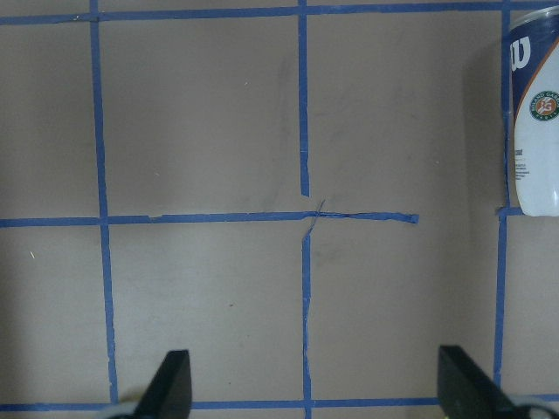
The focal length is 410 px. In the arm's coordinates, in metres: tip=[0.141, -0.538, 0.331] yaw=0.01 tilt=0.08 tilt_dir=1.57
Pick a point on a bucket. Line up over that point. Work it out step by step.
Bucket: pixel (534, 114)
Where the gripper would land: (293, 251)
Offset right in the picture ~ 0.254 m
Offset up in the picture ~ 0.145 m
Picture right, in the arm's axes = (cos(yaw), sin(yaw)) = (cos(0.01), sin(0.01)) = (1.000, 0.010)
Picture up, in the arm's axes = (-sin(yaw), cos(yaw)) = (-0.010, 1.000)
Move = offset right * picture right + offset up * picture up = 0.254 * (1.000, 0.010) + 0.145 * (-0.010, 1.000) = (0.253, 0.148) m
New position = tip + move = (0.141, -0.538) + (0.253, 0.148) = (0.394, -0.390) m
Distance to move = sqrt(0.253**2 + 0.148**2) = 0.293 m
Lined up already (within 0.02 m)? 0.293 >= 0.02, so no
